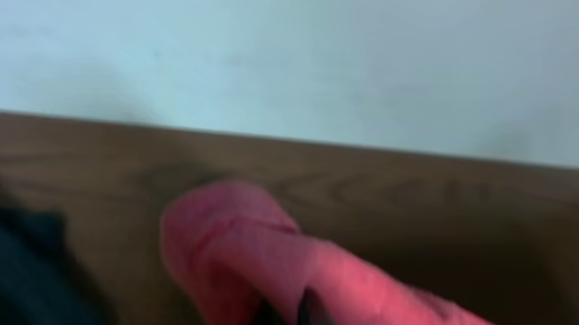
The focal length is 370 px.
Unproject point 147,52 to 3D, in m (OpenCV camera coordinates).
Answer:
(-0.183, -0.142, 0.477)

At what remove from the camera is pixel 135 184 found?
50.5 centimetres

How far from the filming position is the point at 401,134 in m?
0.678

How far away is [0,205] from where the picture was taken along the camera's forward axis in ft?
1.441

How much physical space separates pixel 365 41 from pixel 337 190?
23.4 cm

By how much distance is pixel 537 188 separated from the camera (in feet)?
2.501

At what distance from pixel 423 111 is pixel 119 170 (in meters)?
0.495

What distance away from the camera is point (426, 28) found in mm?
498

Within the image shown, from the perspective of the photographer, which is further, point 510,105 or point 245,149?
point 510,105

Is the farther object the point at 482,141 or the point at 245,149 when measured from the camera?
the point at 482,141

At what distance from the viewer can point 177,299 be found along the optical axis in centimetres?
42.7

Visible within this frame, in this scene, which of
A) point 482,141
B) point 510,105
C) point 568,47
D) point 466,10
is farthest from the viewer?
point 482,141

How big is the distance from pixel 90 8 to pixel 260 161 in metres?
0.302

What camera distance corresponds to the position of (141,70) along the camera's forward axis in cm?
49.8

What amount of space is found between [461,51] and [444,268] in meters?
0.331

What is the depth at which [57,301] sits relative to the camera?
329mm

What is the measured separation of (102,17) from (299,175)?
0.344 meters

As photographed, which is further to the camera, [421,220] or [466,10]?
[421,220]

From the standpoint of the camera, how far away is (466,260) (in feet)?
1.921

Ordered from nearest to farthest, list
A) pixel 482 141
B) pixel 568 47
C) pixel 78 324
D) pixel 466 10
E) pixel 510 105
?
pixel 78 324
pixel 466 10
pixel 568 47
pixel 510 105
pixel 482 141

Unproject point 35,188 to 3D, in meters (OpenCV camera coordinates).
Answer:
(-0.324, 0.033, 0.464)

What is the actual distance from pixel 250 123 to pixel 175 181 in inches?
6.11

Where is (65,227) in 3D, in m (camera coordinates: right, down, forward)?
(-0.273, 0.080, 0.443)
